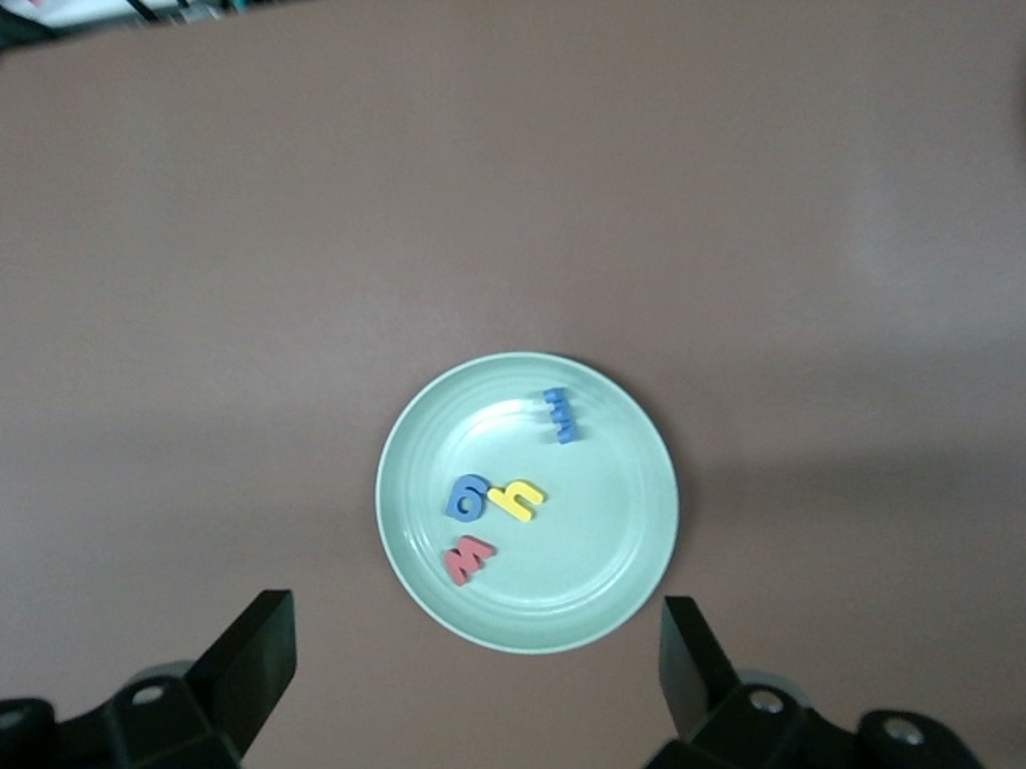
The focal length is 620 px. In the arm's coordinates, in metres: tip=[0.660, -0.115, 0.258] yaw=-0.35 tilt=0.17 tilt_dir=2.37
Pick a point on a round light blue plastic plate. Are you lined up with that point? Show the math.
Round light blue plastic plate: at (568, 575)
Going straight down, the gripper lands at: (564, 476)
Error right in the picture ≈ 0.002 m
Error up in the picture ≈ -0.069 m
Picture right, in the arm's axes = (cos(yaw), sin(yaw)) = (cos(-0.35), sin(-0.35)) = (0.939, -0.343)
Picture up, in the arm's axes = (-sin(yaw), cos(yaw)) = (0.343, 0.939)
Move = error right · picture right + error up · picture up = 0.002 · (0.939, -0.343) + (-0.069) · (0.343, 0.939) = (-0.022, -0.065) m
Target = tip + move = (0.660, -0.115) + (-0.022, -0.065) = (0.638, -0.180) m
Distance to move = √((-0.022)² + (-0.065)²) = 0.069 m
Lined up (within 0.02 m)? 0.069 ≥ 0.02, so no
